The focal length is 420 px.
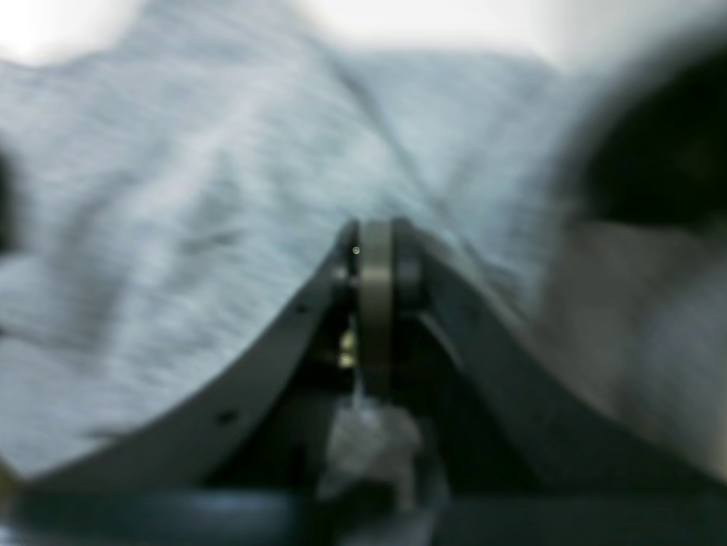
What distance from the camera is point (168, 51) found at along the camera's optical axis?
0.177 metres

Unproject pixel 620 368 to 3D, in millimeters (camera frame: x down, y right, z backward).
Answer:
(27, 72, -112)

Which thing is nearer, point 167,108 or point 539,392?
point 539,392

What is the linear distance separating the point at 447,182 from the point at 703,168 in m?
0.071

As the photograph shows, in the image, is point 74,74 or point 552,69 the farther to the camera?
point 74,74

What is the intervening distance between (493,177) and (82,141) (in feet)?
0.585

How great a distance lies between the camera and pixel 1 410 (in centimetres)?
19.4

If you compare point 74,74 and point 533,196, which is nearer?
point 533,196

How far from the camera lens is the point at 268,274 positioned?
0.500 ft

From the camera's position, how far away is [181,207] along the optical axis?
0.543 feet

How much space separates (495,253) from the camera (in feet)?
0.388

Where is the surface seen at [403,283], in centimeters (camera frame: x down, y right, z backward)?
(0.2, 0.9, -9.3)

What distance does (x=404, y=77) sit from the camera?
139 mm

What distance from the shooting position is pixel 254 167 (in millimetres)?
157

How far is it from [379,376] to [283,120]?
0.103 m

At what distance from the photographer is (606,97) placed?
117mm

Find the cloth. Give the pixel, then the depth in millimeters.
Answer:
(163, 189), 171 millimeters
